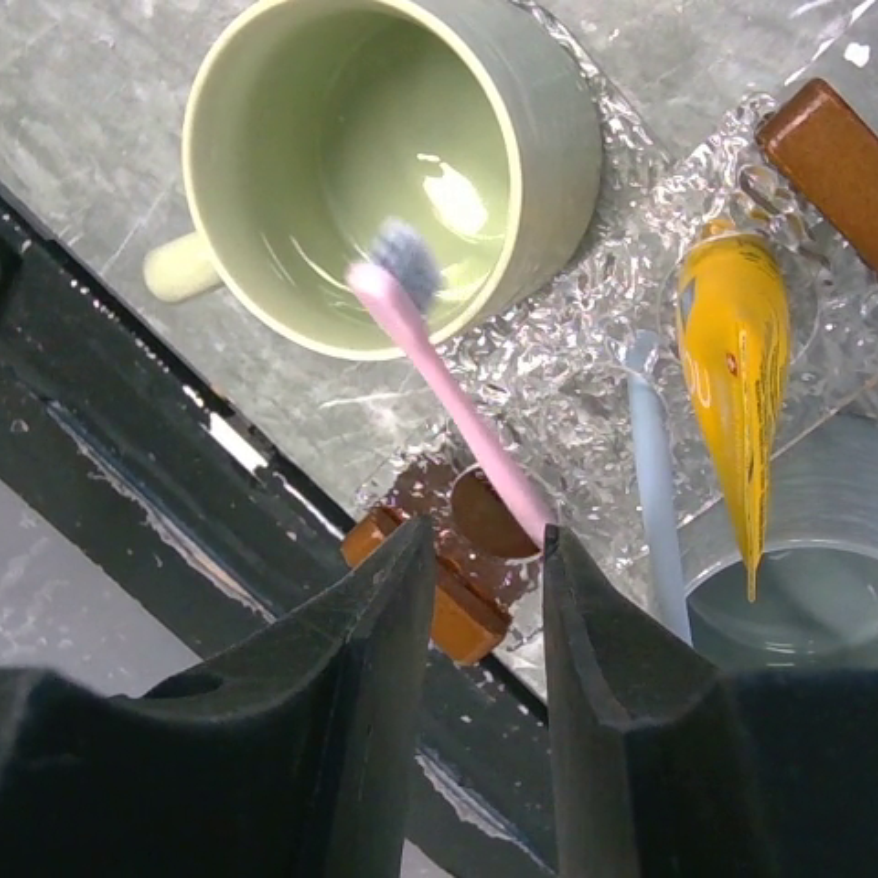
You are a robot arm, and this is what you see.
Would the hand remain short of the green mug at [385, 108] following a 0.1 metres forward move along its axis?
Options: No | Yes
Yes
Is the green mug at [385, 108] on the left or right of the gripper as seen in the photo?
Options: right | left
left
